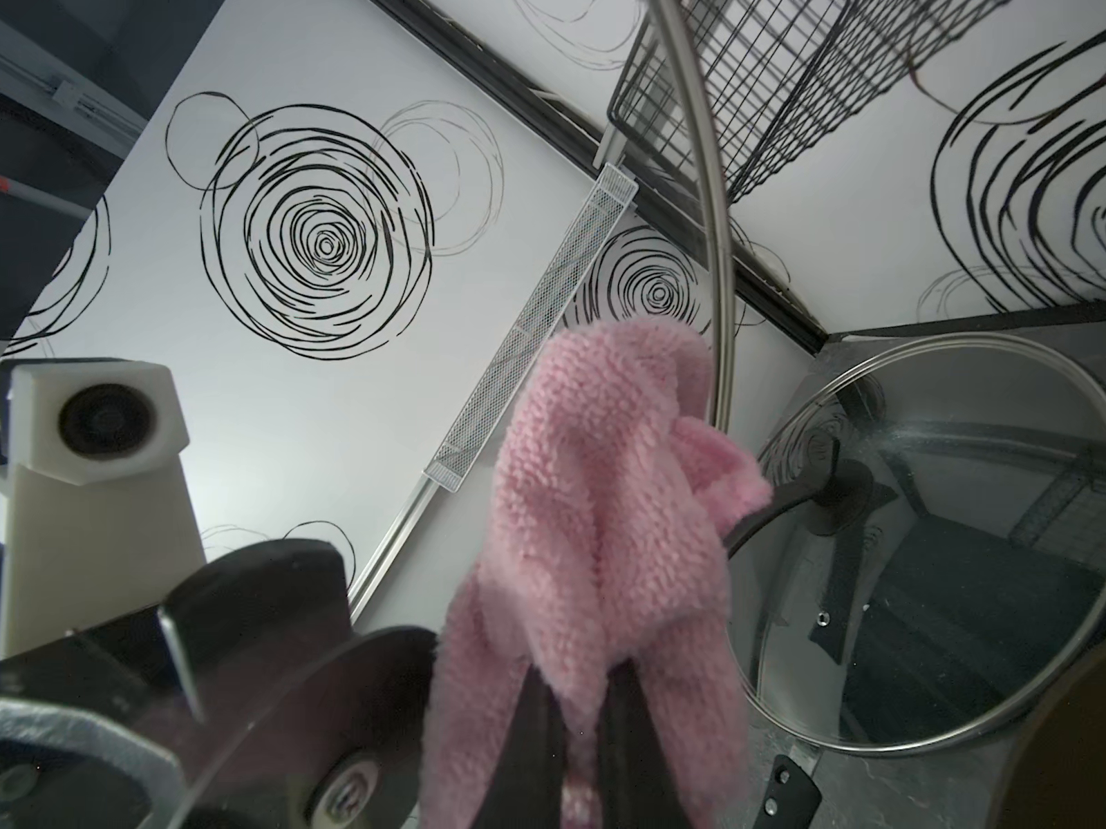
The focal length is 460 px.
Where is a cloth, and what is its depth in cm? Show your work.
Position in the image: (598, 538)
Edges: (473, 566), (729, 592)
Apparent size = √((729 - 473)² + (592 - 566)²) = 257 px
Actual size ≈ 4.9 cm
Depth = focal length · actual size / apparent size = 460 · 4.9 / 257 = 8.8 cm
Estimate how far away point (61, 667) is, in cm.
11.1
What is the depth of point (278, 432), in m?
0.666
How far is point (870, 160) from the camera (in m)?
0.443
